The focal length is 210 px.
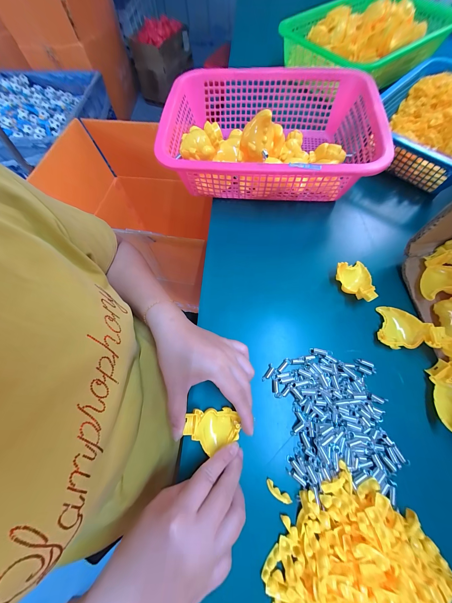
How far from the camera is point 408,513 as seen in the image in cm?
21.7

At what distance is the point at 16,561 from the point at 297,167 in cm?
45.3

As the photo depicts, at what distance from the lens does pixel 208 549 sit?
172 mm

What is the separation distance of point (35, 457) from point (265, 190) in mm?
414

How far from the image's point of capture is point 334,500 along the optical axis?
0.214 meters

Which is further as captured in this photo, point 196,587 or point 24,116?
point 24,116

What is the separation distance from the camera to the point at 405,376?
0.271 metres

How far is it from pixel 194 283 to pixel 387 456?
0.507 m

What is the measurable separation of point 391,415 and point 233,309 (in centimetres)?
39.7

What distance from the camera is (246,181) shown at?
0.333 m

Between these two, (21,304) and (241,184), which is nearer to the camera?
(21,304)

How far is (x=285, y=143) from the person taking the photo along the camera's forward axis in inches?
14.94

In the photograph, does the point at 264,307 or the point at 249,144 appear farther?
the point at 264,307

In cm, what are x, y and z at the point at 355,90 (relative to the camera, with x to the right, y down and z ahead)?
(22.7, -36.8, 36.5)

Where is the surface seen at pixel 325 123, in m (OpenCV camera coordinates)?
(0.212, -0.380, 0.445)

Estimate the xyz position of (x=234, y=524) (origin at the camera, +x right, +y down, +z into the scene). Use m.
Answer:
(0.008, 0.199, 0.186)

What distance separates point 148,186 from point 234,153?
0.574 m

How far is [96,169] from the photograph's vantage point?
0.747m

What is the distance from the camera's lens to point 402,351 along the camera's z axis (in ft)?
0.922

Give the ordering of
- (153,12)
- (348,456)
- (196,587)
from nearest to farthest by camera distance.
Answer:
(196,587) < (348,456) < (153,12)

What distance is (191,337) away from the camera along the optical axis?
0.245 meters

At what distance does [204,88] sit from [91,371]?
1.734 feet

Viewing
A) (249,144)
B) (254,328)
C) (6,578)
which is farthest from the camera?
(254,328)
